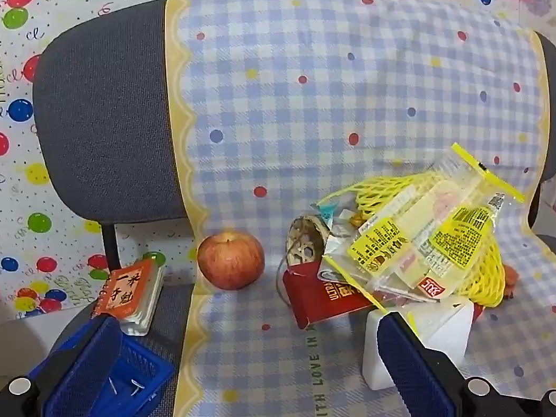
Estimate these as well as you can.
Prompt: Identify the one closer to the camera: the red apple seen at (230, 261) or the blue checked cloth seen at (298, 396). Reply in plain English.
Response: That's the blue checked cloth.

Prompt: Could you tell me whether the red apple seen at (230, 261) would fit into a gap 4 cm wide? True or false?
Response: false

Prompt: Need depth of the orange spiral notepad seen at (131, 292) from the camera. Roughly is fine. Reply in plain English.
Response: The depth is 37 cm.

Prompt: How much distance separates the camera from the red packet seen at (325, 302)? Roughly is fine. Reply in plain English.
Response: It's about 27 cm away.

